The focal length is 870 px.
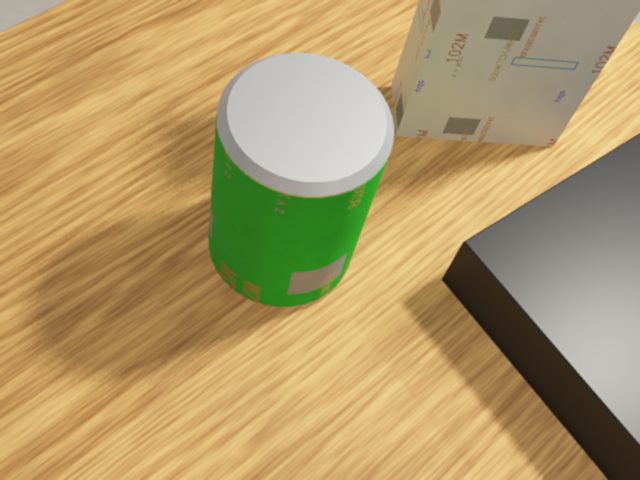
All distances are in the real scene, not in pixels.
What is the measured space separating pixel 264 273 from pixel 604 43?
0.205m

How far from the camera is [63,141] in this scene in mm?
463

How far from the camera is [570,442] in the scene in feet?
1.374

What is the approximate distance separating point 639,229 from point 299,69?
0.195m

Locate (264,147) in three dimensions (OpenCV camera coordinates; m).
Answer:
(-0.022, -0.037, 0.344)

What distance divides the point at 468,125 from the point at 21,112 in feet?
0.805

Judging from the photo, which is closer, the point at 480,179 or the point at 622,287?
the point at 622,287

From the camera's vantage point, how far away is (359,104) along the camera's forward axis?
1.188ft

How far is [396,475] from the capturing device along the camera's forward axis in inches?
15.69

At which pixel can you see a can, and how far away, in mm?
[294, 175], 340 mm

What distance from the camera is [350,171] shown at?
0.344m

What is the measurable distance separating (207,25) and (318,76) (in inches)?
6.91

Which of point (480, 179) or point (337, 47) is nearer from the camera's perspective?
point (480, 179)

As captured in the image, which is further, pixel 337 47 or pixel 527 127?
pixel 337 47

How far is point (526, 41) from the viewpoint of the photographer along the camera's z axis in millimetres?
430

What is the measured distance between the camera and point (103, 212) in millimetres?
445

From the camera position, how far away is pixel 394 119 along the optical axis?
0.500 meters

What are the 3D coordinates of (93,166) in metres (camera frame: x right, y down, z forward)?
(-0.119, -0.039, 0.458)
